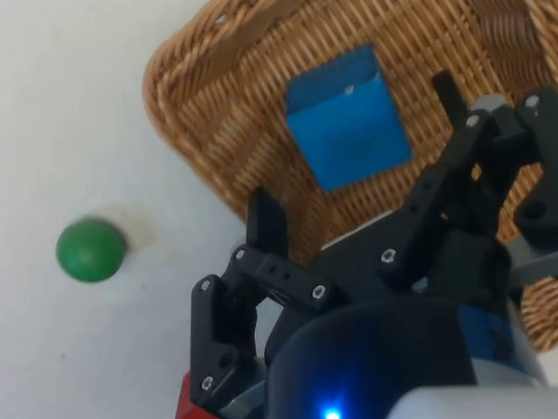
In this picture, how far from the camera is the blue cube at [347, 116] (centimetres)? Leave out the unit. -> 27.4
What is the depth value of the spot at pixel [246, 188] (centimetres)? Leave out the unit. -> 32.1
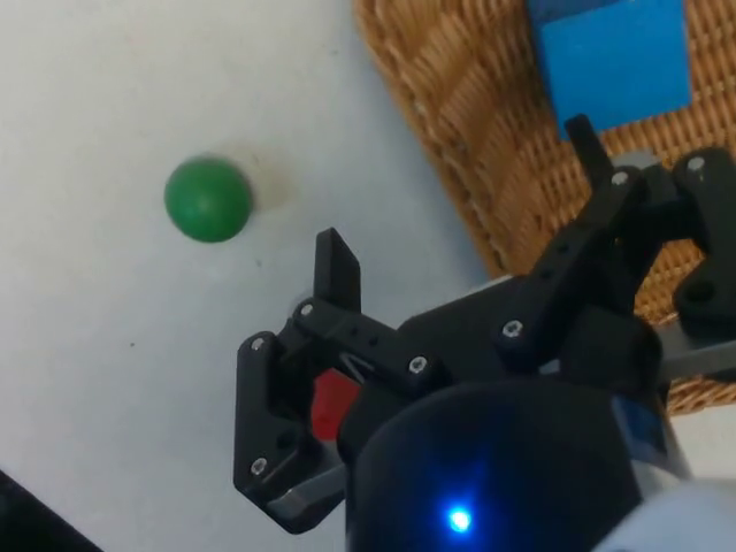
In this picture, how far from the camera is the red cube at [331, 406] (centimetres)? Leave out the unit. -> 43.0
What is the depth value of the blue cube at [614, 53] (centimetres)? Leave out the unit. -> 26.0
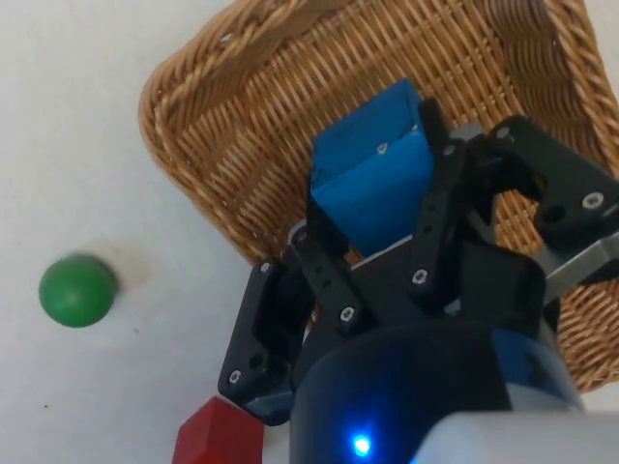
In this picture, how far from the camera is the spot at pixel [78, 96] (centimetres)? Leave out the unit. -> 32.0
What is the depth value of the spot at pixel [298, 196] (centimetres)? Leave out the unit. -> 33.5
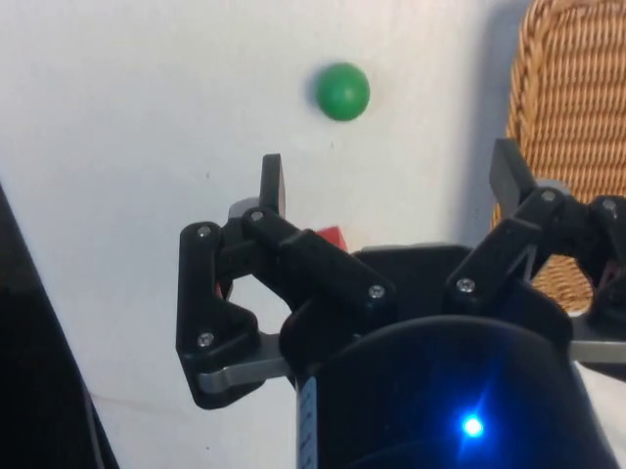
In this picture, how far from the camera is the spot at pixel [203, 70] (centimetres)? Leave out the unit. -> 47.6
What is the depth value of the green ball at [343, 90] (centimetres)? Leave out the unit. -> 44.8
